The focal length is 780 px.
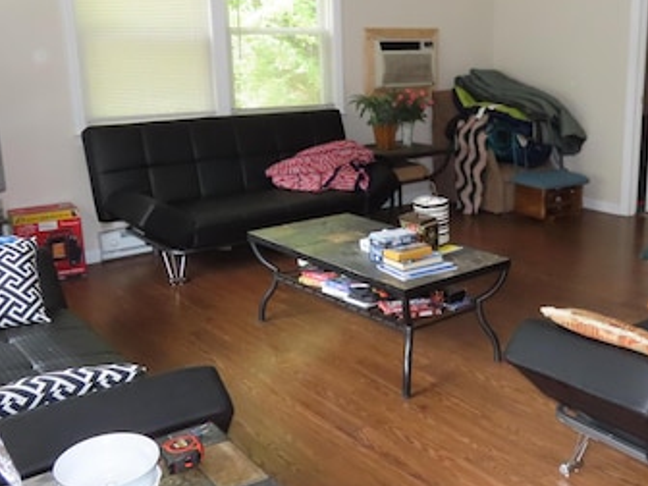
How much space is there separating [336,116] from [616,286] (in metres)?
2.38

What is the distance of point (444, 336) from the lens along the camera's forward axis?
354 cm

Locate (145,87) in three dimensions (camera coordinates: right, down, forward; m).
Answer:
(-1.10, -0.98, 5.06)

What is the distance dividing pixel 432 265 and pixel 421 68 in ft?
11.1

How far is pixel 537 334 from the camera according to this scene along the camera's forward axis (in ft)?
7.13

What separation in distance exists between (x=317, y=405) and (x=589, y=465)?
3.39 feet

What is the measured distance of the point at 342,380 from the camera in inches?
125

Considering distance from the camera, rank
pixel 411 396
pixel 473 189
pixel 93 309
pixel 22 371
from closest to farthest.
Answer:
pixel 22 371, pixel 411 396, pixel 93 309, pixel 473 189

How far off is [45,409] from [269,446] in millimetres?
968

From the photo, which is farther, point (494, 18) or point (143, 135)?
point (494, 18)

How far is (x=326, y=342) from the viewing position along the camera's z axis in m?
3.56

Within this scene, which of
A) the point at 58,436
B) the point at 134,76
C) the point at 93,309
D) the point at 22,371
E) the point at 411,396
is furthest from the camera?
the point at 134,76

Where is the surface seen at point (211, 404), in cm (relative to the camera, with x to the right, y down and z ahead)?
(-27, 39, 197)

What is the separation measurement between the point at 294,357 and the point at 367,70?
3.05 meters

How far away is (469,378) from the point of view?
311 centimetres

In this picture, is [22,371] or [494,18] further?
[494,18]

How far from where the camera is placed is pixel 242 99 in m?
5.42

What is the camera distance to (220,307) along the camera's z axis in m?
4.08

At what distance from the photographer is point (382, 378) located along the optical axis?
3.16 metres

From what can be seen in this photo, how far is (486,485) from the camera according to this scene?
2.39 metres

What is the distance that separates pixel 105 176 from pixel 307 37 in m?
1.79

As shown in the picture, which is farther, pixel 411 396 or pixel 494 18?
pixel 494 18

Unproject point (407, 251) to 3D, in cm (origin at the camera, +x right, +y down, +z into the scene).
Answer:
(34, 3, 310)
